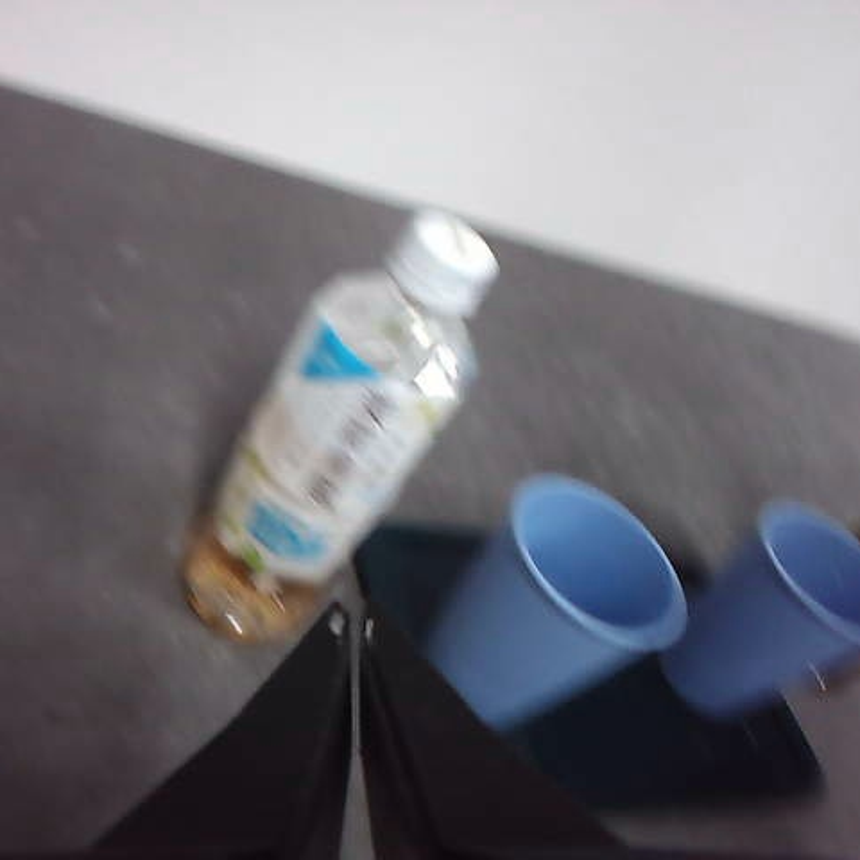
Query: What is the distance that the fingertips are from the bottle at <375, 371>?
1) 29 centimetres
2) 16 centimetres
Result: 2
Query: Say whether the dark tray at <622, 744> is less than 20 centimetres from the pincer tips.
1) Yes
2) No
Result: 2
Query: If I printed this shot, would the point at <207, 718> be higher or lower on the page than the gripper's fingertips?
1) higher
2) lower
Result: 2
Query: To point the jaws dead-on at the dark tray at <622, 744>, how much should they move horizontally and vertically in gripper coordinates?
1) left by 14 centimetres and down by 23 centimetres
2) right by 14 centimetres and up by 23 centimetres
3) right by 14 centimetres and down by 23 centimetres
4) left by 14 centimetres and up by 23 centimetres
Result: 3
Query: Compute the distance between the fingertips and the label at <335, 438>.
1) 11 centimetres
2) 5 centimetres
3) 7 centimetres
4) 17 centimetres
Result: 4
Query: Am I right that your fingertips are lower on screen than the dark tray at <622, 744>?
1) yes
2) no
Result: 2
